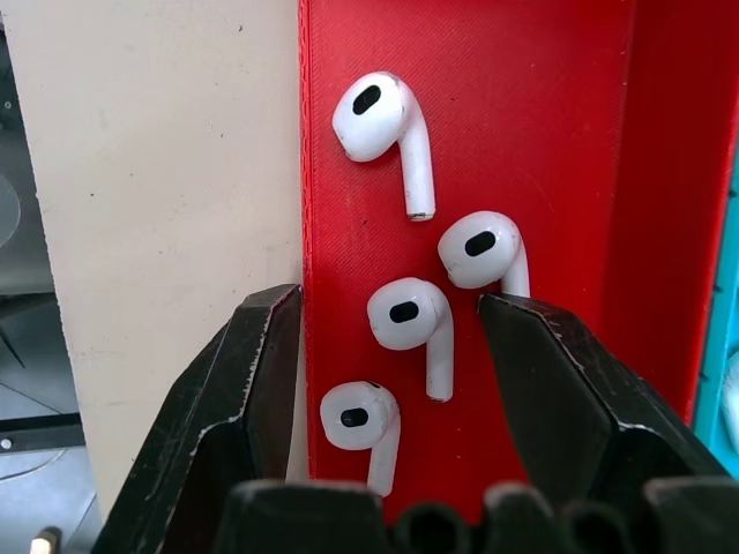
At what distance from the camera does the red tray near 554,139 appear?

0.108 meters

How far off is pixel 626,221 from whoever took this picture?

0.107 meters

Estimate depth: pixel 297,150.

0.102 meters

What depth would a depth sensor at the camera report for pixel 141,140?

0.105 meters

How far off is pixel 77,221 from whoever took this picture?

0.107 meters

Give me the range from the camera to pixel 404,404.

0.114 meters

Guess how far pixel 475,158 is from the lens.

0.104 meters

